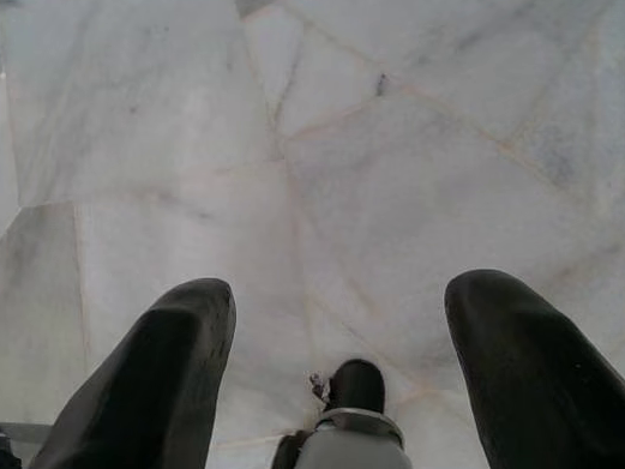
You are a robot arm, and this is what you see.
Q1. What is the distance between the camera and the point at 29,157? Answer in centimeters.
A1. 72.1

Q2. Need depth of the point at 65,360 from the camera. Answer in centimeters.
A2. 67.0

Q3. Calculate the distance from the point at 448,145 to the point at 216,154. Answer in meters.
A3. 0.316

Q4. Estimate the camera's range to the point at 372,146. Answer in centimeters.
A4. 65.6

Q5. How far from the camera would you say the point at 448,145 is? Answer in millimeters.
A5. 644

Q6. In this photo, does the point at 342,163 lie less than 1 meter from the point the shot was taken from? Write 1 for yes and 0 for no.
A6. 1

